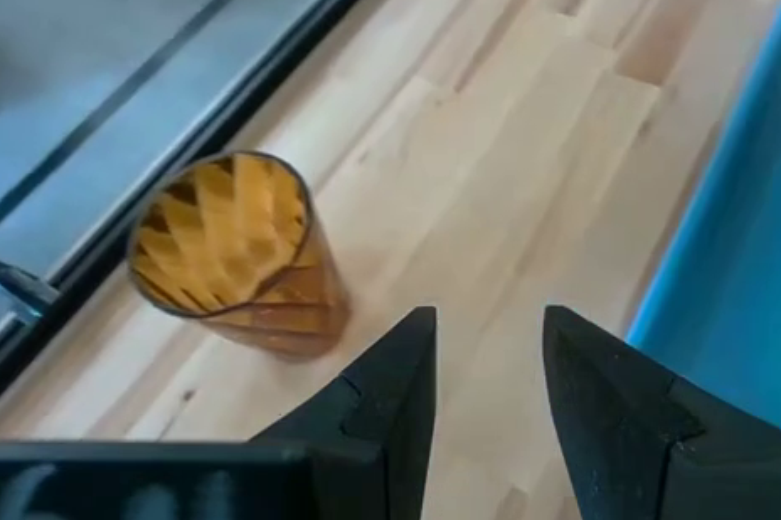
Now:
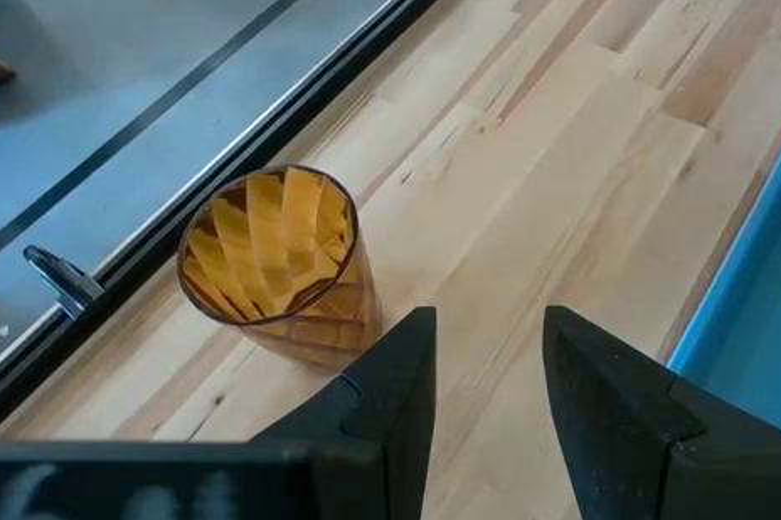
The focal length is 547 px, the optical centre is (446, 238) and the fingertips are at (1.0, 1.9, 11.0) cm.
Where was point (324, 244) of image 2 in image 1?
[283, 230]
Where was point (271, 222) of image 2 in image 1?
[223, 213]
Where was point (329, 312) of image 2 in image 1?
[292, 297]
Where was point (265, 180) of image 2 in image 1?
[210, 171]
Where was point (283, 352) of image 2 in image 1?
[249, 342]
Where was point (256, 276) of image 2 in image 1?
[215, 268]
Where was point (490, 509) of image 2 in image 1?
[467, 481]
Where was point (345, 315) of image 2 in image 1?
[309, 299]
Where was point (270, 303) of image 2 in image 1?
[232, 294]
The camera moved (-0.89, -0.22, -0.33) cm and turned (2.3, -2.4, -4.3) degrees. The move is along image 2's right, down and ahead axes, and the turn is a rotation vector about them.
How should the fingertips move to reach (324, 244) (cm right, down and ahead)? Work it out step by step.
In image 1: (283, 230)
Lens distortion: small
Corrected for the turn = (283, 230) rotated by (-2.3, 2.4, 4.3) degrees = (308, 241)
Shift in x = 308 − 324 = -16 px
Pixels from centre = 308 − 446 = -138 px
Depth = (focal length × move right − pixels from centre × move ahead) ÷ shift = (547 × (-0.89) − (-138) × (-0.33)) ÷ (-16) = (-486.83 − 45.54) ÷ (-16) = -532.37 ÷ (-16) = 33.3 cm
Right of the camera = (x − centre x) × depth ÷ focal length = (324 − 446) × 33.3 ÷ 547 = -7.4 cm
Down from the camera = (y − centre y) × depth ÷ focal length = (244 − 238) × 33.3 ÷ 547 = 0.4 cm
Offset = (right, down, depth) − fingertips = (-7.4, 0.4, 33.3) − (1.0, 1.9, 11.0) = (-8.4, -1.5, 22.3) cm
Between the fingers? no
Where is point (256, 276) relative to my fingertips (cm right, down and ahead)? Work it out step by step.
In image 1: (215, 268)
Lens distortion: small
Corrected for the turn = (215, 268) rotated by (-2.3, 2.4, 4.3) degrees = (239, 273)
Shift in x = 239 − 256 = -17 px
Pixels from centre = 239 − 446 = -207 px
Depth = (focal length × move right − pixels from centre × move ahead) ÷ shift = (547 × (-0.89) − (-207) × (-0.33)) ÷ (-17) = (-486.83 − 68.31) ÷ (-17) = -555.14 ÷ (-17) = 32.7 cm
Right of the camera = (x − centre x) × depth ÷ focal length = (256 − 446) × 32.7 ÷ 547 = -11.4 cm
Down from the camera = (y − centre y) × depth ÷ focal length = (276 − 238) × 32.7 ÷ 547 = 2.3 cm
Offset = (right, down, depth) − fingertips = (-11.4, 2.3, 32.7) − (1.0, 1.9, 11.0) = (-12.4, 0.4, 21.7) cm
Between the fingers? no
